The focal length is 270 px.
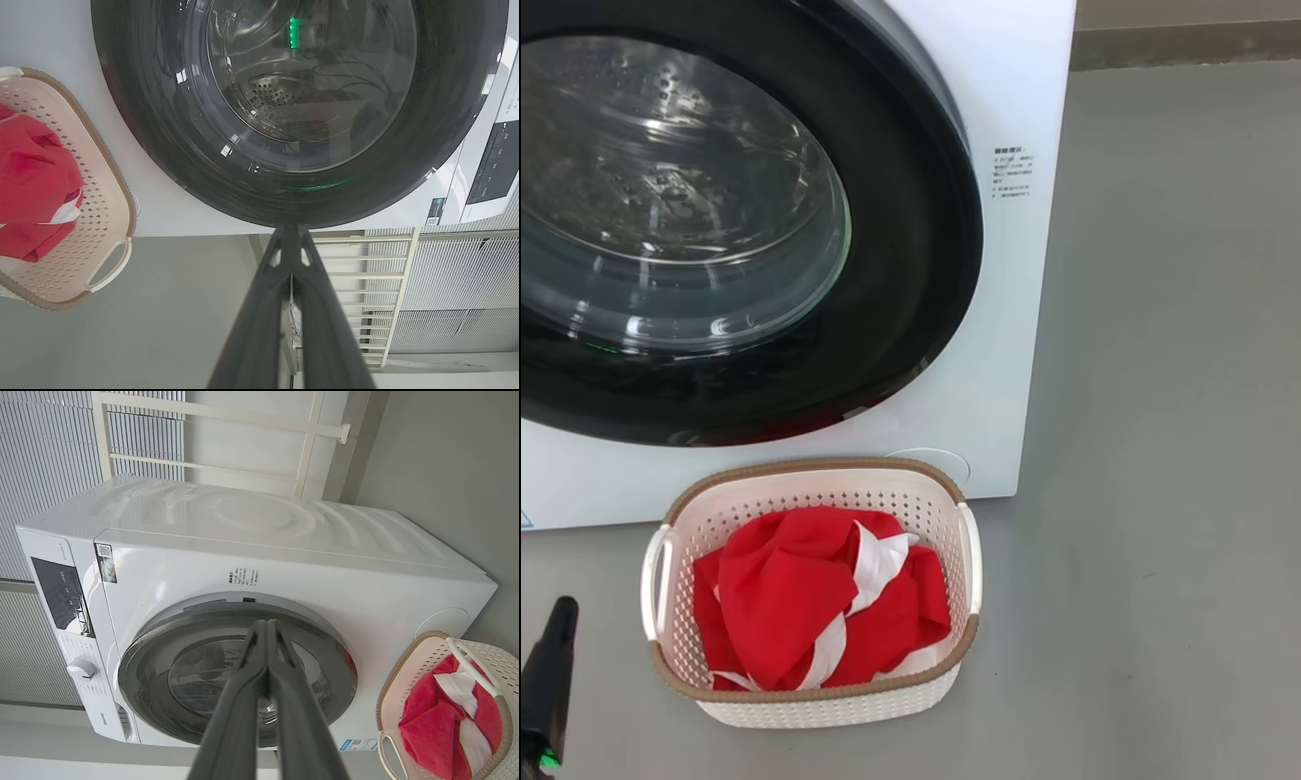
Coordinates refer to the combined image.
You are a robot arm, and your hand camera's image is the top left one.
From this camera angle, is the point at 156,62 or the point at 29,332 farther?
the point at 29,332

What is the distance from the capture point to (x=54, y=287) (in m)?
0.395

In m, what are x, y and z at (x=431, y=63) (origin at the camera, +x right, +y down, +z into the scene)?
(0.199, -0.152, 0.277)

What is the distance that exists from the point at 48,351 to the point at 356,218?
594 mm

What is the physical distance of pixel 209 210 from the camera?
495 millimetres

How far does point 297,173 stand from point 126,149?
274mm

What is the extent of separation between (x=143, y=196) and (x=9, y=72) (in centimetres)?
24.0

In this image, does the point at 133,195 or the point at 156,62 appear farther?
the point at 133,195

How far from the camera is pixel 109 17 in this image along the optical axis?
30.2 cm

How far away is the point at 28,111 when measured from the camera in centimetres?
39.0

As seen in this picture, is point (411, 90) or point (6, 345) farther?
point (6, 345)

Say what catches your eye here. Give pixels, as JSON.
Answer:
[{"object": "steel drum", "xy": [269, 94]}]

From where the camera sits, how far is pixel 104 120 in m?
0.416

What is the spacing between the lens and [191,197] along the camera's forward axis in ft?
1.584

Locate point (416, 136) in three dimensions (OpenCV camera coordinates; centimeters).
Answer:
(20.8, -7.7, 32.6)

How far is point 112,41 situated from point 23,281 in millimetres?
356

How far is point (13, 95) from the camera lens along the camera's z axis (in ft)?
1.192

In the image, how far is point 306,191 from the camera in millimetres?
417
